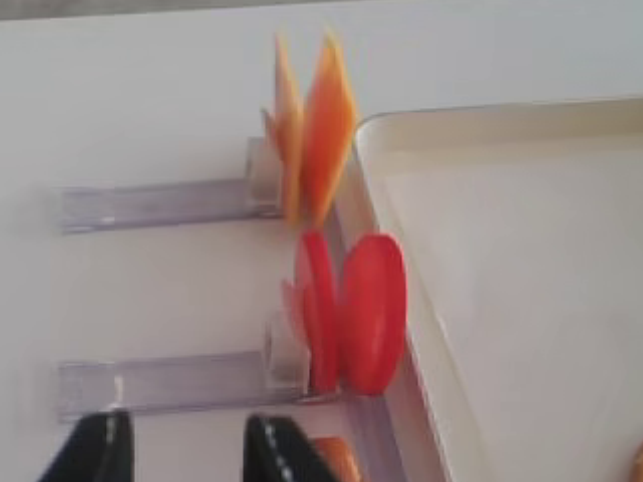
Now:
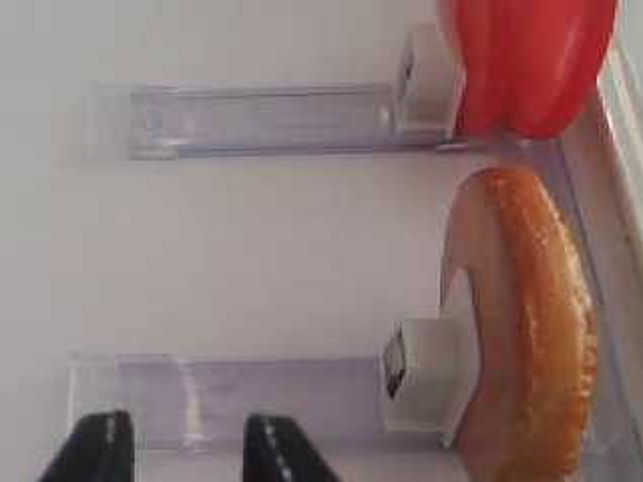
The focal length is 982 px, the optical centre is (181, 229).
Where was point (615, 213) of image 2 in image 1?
[429, 452]
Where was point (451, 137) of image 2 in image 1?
[306, 393]
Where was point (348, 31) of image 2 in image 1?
[228, 307]
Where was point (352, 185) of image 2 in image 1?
[235, 435]
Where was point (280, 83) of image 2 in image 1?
[177, 352]
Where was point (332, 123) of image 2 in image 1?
[218, 384]
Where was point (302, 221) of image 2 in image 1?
[197, 468]
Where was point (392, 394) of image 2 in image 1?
out of view
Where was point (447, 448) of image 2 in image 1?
out of view
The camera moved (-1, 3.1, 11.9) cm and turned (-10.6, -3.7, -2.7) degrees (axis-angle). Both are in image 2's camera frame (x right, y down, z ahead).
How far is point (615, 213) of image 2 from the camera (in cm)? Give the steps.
In image 1: (429, 452)
Lens distortion: small
Without the rotation = (429, 452) rotated by (10.6, 3.7, 2.7) degrees = (484, 282)
Shift in x = 484 − 615 = -131 px
Pixels from centre = 484 − 181 = 303 px
Depth = (focal length × move right − pixels from centre × move ahead) ÷ shift = (982 × (-1) − 303 × 11.9) ÷ (-131) = (-982 − 3605.7) ÷ (-131) = -4587.7 ÷ (-131) = 35.0 cm
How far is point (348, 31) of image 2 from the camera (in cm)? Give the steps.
In image 1: (228, 307)
Lens distortion: small
Without the rotation = (228, 307) rotated by (10.6, 3.7, 2.7) degrees = (293, 128)
Shift in y = 128 − 31 = 97 px
Pixels from centre = 128 − 229 = -101 px
Depth = (focal length × move down − pixels from centre × move ahead) ÷ shift = (982 × 3.1 − (-101) × 11.9) ÷ 97 = (3044.2 − (-1201.9)) ÷ 97 = 4246.1 ÷ 97 = 43.8 cm
